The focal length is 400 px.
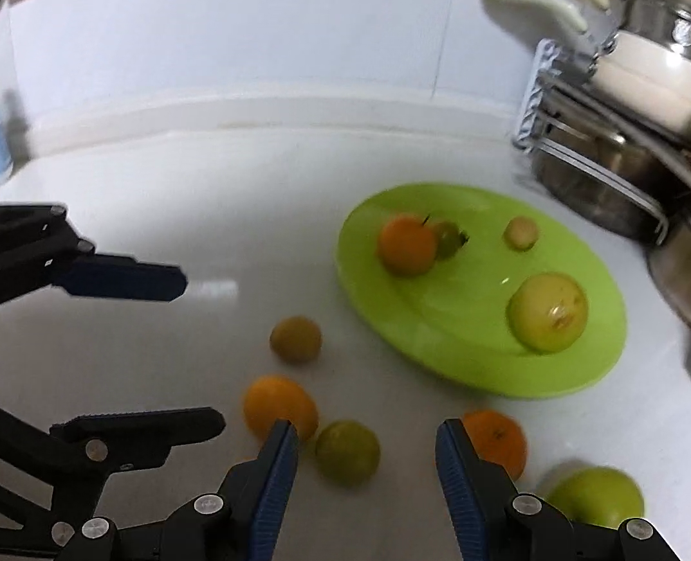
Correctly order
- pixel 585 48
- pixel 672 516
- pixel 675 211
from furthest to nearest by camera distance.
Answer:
pixel 585 48 → pixel 675 211 → pixel 672 516

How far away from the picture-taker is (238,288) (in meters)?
0.26

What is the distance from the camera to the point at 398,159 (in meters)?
0.42

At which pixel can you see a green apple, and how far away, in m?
(596, 497), 0.121 m

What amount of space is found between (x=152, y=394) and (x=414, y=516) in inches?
5.85

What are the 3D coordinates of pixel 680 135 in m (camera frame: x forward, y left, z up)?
(0.266, -0.321, 0.155)

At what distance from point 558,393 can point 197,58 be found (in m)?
0.51

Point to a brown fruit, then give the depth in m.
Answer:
[296,338], 0.204 m

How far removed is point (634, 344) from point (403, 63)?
0.41 m

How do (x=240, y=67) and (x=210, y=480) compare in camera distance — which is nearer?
(x=210, y=480)

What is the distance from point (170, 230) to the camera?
0.990 feet

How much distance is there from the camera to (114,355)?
20.8 cm

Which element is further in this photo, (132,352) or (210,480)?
(132,352)

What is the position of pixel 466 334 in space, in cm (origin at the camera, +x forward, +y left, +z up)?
(23.3, -7.4, -3.2)

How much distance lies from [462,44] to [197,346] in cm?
45.8

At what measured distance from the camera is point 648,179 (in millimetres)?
307

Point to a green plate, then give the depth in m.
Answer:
(586, 369), 0.202 m

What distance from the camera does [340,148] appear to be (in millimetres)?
431

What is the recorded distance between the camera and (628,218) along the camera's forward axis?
1.123 ft

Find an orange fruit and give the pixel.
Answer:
[278,405]

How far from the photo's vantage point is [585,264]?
28.6 centimetres
